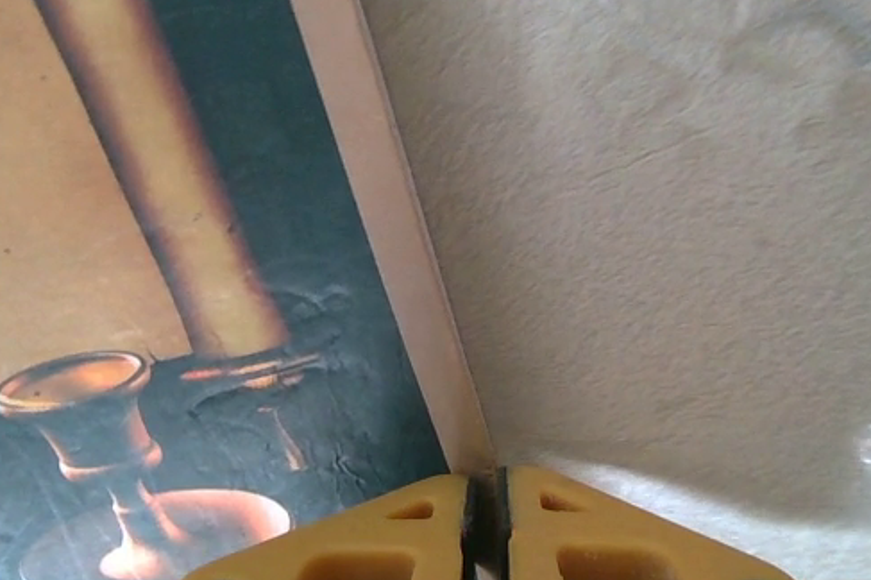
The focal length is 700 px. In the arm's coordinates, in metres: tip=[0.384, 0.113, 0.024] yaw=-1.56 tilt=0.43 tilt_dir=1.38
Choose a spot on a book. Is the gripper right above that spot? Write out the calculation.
Book: at (188, 346)
Where the gripper would land: (524, 475)
Offset right in the picture ≈ -0.047 m
Offset up in the picture ≈ 0.018 m
Picture right, in the arm's axes = (cos(yaw), sin(yaw)) = (cos(-1.56), sin(-1.56)) = (0.011, -1.000)
Picture up, in the arm's axes = (-sin(yaw), cos(yaw)) = (1.000, 0.011)
Move = offset right × picture right + offset up × picture up = -0.047 × (0.011, -1.000) + 0.018 × (1.000, 0.011) = (0.017, 0.047) m
Target = tip + move = (0.384, 0.113) + (0.017, 0.047) = (0.401, 0.160) m
Length of the move = √(0.017² + 0.047²) = 0.050 m
Lined up (within 0.02 m)? 0.050 ≥ 0.02, so no
